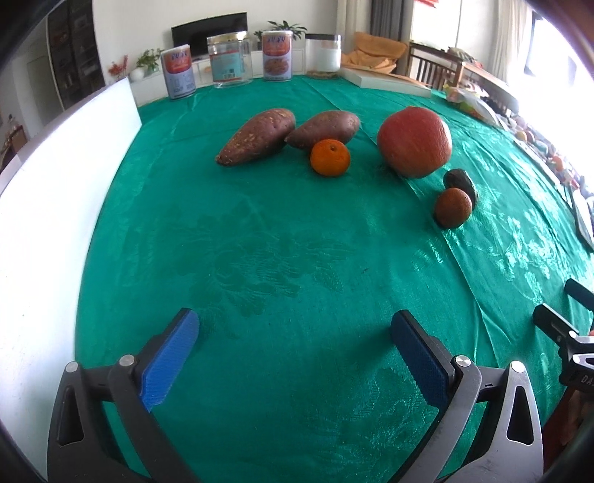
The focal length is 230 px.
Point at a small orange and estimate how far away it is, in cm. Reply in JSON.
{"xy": [330, 156], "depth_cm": 16.6}
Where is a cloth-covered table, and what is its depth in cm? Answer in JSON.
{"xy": [297, 289], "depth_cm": 12.4}
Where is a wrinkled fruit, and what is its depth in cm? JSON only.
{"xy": [460, 182], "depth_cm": 14.8}
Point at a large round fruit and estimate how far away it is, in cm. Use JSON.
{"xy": [414, 140], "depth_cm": 14.6}
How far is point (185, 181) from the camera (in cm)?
18.3
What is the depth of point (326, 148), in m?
0.167
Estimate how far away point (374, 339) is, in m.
0.106
